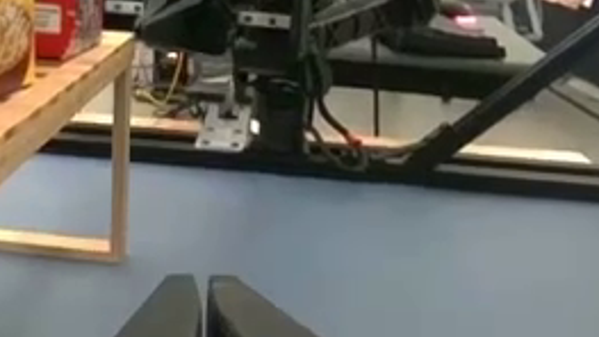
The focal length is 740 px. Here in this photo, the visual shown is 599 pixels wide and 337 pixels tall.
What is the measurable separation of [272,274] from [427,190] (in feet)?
0.871

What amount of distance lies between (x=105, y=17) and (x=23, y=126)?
0.373m

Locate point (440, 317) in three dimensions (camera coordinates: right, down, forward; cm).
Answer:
(9.0, 9.9, 52.1)

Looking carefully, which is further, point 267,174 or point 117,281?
point 267,174

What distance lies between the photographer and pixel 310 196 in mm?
707

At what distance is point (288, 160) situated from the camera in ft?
2.524

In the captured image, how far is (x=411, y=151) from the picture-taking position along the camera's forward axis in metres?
0.774

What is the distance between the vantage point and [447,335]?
499 millimetres

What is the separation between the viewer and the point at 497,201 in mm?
758

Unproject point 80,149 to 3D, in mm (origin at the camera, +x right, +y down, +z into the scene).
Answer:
(-231, -21, 755)

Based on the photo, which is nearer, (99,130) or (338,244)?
(338,244)

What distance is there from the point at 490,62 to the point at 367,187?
1.598 feet

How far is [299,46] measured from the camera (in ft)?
2.167

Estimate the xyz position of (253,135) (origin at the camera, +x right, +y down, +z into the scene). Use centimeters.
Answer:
(-5.1, -3.5, 79.4)

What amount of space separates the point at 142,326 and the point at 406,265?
518 millimetres

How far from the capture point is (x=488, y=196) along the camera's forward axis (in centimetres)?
76.2

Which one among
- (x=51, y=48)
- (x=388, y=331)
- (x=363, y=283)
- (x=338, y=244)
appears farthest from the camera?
(x=338, y=244)

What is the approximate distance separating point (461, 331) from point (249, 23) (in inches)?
10.94

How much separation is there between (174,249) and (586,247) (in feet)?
1.126

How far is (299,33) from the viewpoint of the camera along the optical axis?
24.94 inches

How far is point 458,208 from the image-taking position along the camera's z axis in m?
0.725

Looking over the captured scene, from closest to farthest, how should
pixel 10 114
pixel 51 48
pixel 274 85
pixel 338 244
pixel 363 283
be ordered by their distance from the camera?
pixel 10 114 < pixel 51 48 < pixel 363 283 < pixel 338 244 < pixel 274 85

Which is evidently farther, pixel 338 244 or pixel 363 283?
pixel 338 244
